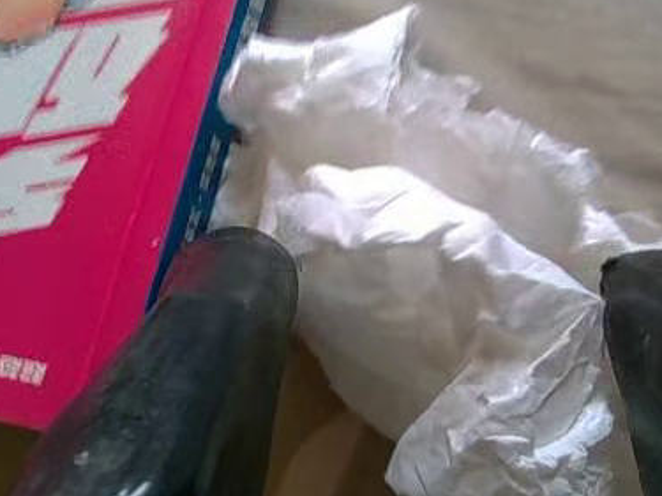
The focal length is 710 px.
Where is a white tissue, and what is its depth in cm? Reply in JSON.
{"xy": [451, 233], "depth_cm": 9.6}
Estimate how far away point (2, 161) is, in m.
0.108
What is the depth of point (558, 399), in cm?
9.1
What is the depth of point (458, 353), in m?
0.097
